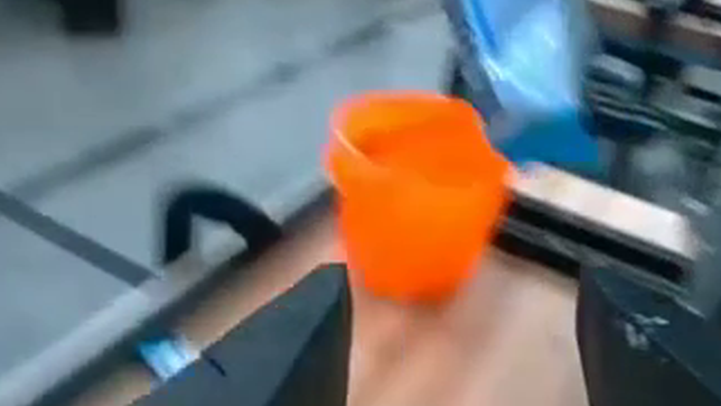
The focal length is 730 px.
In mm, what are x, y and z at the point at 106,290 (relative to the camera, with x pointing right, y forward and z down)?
(-625, 1842, 215)

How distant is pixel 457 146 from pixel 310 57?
2939 millimetres

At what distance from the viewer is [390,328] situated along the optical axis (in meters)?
0.533

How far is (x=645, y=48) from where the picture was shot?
5.002ft

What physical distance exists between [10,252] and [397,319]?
1655 millimetres

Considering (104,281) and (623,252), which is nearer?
(623,252)

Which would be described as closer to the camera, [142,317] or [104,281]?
[142,317]

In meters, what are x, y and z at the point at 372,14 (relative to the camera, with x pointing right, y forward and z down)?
(0.075, 4.107, -1.073)

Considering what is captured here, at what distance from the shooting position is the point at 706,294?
572mm

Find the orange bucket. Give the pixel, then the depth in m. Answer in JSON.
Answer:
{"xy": [422, 189], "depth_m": 0.499}

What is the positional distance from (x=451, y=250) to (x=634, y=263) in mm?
193

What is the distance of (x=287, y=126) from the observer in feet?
9.159

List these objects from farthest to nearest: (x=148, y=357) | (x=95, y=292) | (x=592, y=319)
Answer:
(x=95, y=292)
(x=148, y=357)
(x=592, y=319)

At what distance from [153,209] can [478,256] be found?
1.753m

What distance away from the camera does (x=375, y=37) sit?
3.837 metres

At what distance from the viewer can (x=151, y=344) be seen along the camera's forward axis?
1.567 ft

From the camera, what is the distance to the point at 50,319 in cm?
172.4

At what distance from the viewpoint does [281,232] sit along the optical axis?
0.586 meters
